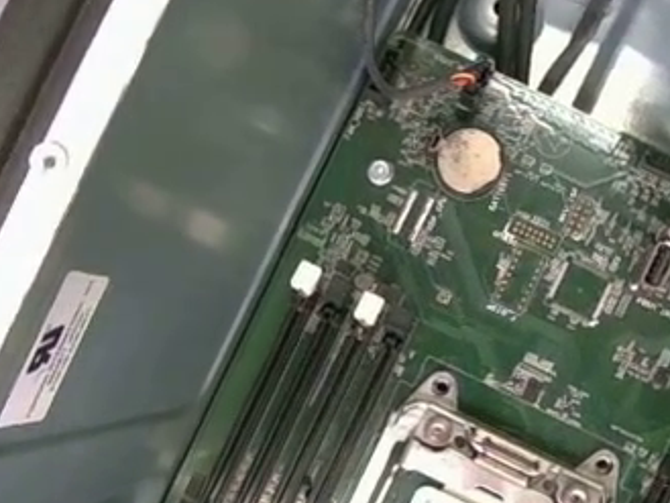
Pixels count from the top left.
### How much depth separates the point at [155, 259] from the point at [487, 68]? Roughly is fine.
65 mm farther.

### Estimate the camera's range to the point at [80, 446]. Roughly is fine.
180 mm.

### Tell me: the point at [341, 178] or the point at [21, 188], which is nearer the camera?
the point at [21, 188]

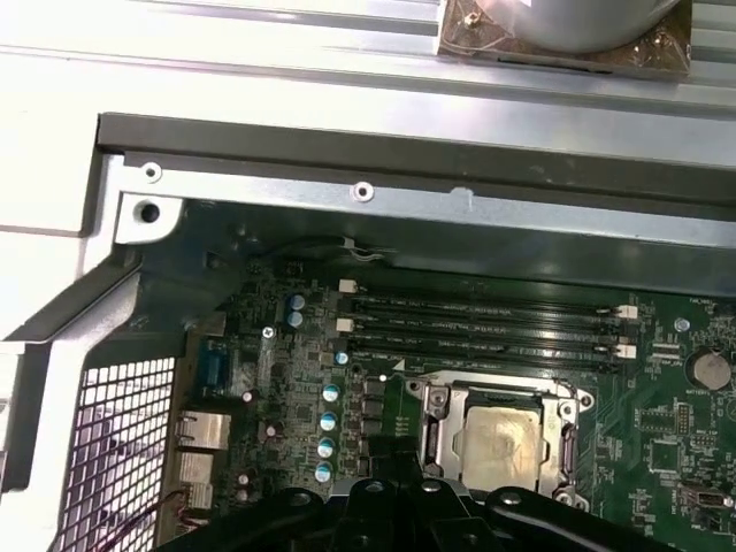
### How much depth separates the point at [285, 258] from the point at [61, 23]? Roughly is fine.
42 mm farther.

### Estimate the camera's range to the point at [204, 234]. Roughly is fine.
155 mm.

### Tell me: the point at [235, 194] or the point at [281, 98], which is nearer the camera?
the point at [235, 194]

